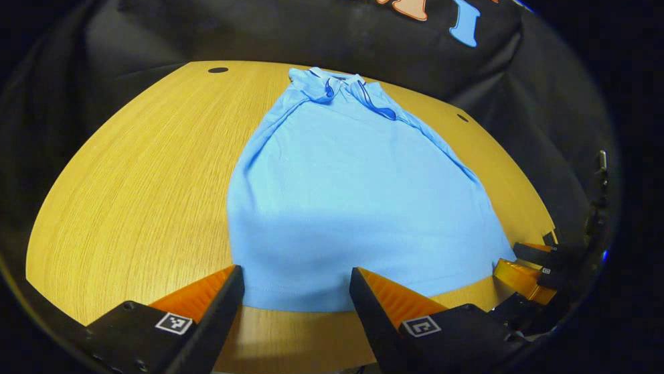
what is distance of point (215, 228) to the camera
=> 15.5 cm
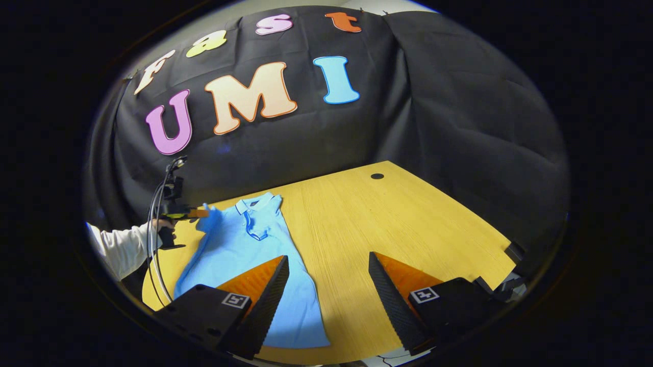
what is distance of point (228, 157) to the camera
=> 59.3 cm
